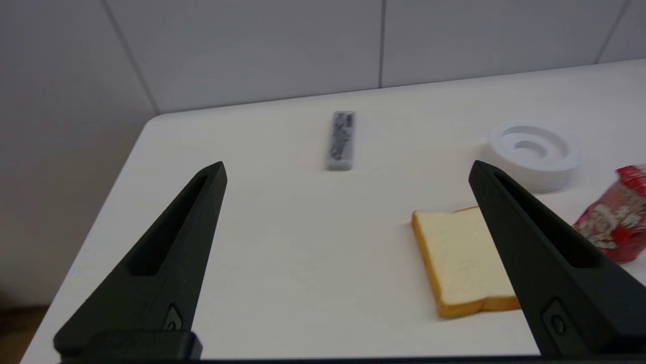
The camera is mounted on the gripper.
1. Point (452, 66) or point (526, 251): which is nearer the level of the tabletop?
Point (452, 66).
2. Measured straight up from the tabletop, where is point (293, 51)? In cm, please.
8.2 cm.
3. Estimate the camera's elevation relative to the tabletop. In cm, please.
28.9 cm.
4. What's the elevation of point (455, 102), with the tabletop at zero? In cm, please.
0.0 cm.
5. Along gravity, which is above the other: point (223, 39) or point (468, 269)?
Point (223, 39).
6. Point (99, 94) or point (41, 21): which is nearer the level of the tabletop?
Point (99, 94).
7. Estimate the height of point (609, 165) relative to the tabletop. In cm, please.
0.0 cm.
